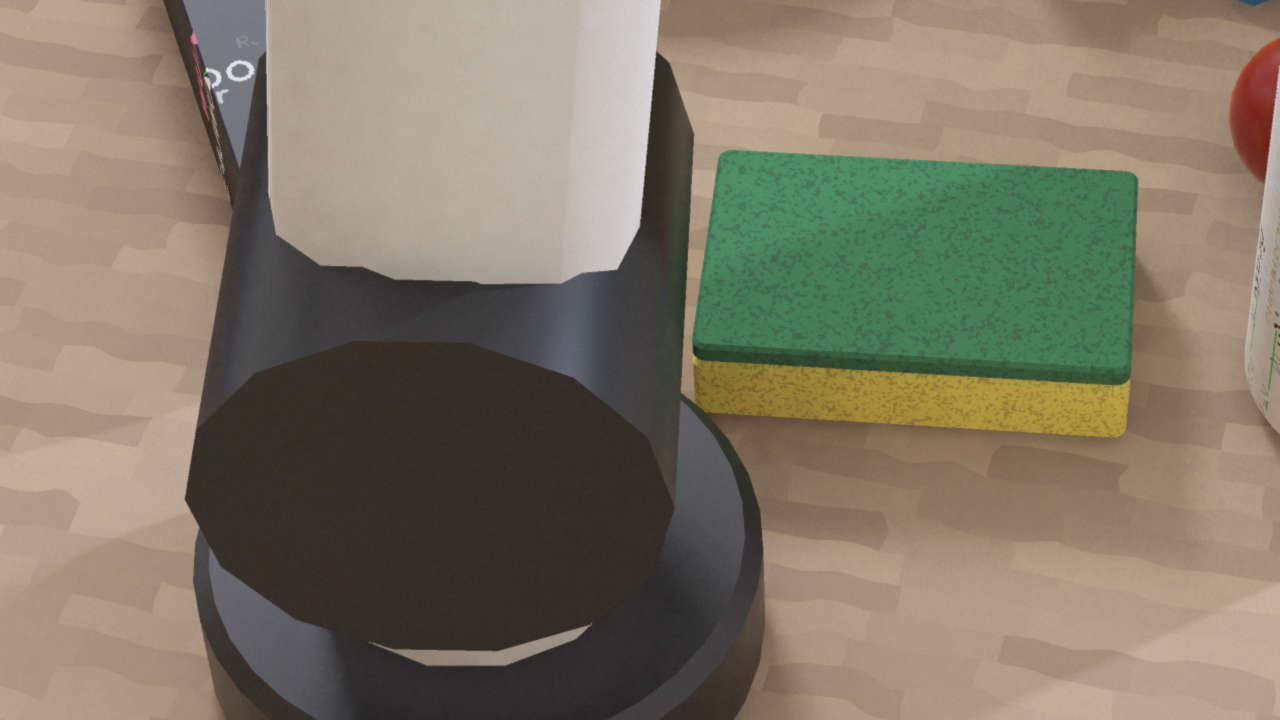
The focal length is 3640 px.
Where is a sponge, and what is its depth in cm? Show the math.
Location: (918, 293)
Endpoints: (700, 281), (1133, 304)
Size in the image = √((1133 - 700)² + (304 - 281)²) = 434 px
Actual size ≈ 10.3 cm
Distance = focal length · actual size / size in the image = 3640 · 10.3 / 434 = 86.4 cm
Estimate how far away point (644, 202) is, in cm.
73.8
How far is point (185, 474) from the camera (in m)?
0.871
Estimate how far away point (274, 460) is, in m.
0.712
